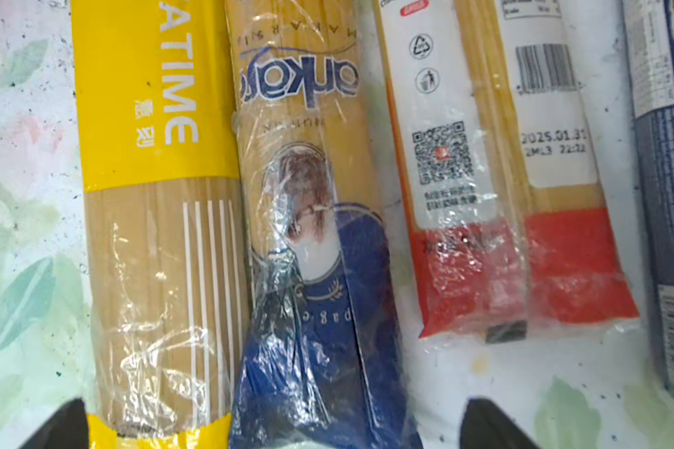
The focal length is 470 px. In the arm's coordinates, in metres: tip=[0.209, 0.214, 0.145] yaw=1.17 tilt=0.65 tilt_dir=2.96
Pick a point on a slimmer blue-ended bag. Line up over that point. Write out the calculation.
Slimmer blue-ended bag: pixel (319, 385)
Where the gripper would land: (310, 330)
Error right in the image ≈ 0.003 m
Error up in the image ≈ -0.019 m
Image right, in the arm's axes = (cos(yaw), sin(yaw)) = (cos(1.17), sin(1.17)) = (0.390, 0.921)
Image up, in the arm's axes = (-sin(yaw), cos(yaw)) = (-0.921, 0.390)
Move = error right × image right + error up × image up = 0.003 × (0.390, 0.921) + (-0.019) × (-0.921, 0.390) = (0.019, -0.005) m
Target = tip + move = (0.209, 0.214) + (0.019, -0.005) = (0.228, 0.209) m
Distance to move = √(0.019² + (-0.005)²) = 0.01965 m
Already lined up (within 0.02 m)? 0.01965 < 0.02, so yes
